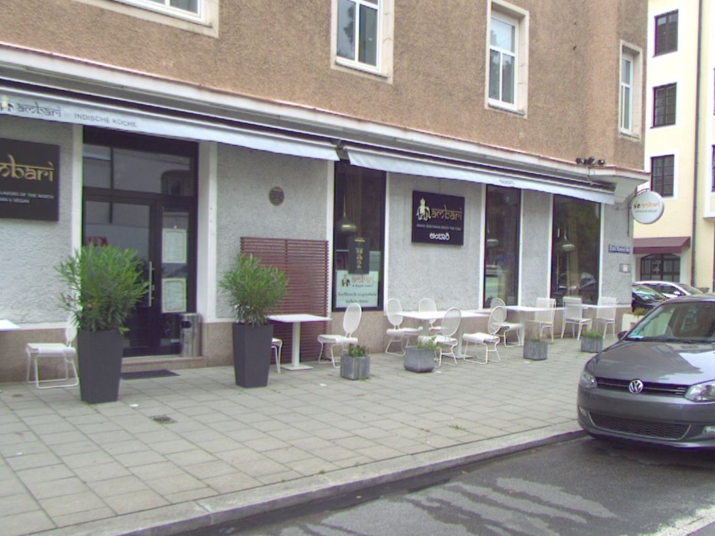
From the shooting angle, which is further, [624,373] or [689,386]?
[624,373]

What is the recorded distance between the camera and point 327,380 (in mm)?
8721

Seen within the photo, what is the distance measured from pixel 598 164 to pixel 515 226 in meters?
2.86

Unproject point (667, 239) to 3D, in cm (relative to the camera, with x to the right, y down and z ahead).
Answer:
(1394, -120, 3008)

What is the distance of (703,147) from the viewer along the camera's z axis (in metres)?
29.4

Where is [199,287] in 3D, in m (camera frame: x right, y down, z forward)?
(-2.33, 0.27, 9.74)

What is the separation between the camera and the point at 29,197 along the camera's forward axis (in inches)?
315

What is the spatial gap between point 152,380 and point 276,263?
8.65 feet

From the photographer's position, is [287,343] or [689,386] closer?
[689,386]

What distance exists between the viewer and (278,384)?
8.34m

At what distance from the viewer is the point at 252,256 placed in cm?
978

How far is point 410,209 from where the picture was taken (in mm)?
12039

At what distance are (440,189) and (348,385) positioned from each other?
206 inches

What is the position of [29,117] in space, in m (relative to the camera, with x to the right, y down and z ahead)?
(-3.98, -1.76, 8.09)

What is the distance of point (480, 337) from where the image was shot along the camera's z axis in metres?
10.9

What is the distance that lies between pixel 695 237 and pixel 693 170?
2839 mm

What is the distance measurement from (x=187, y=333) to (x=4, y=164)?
3.13 m

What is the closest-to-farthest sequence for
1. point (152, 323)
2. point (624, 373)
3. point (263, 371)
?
point (624, 373)
point (263, 371)
point (152, 323)

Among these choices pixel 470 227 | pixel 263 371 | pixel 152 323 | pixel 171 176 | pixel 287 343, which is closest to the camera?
pixel 263 371

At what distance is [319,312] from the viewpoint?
10.8m

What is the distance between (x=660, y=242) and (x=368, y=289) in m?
23.1

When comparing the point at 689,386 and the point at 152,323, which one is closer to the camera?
the point at 689,386

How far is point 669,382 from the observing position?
5.66 meters
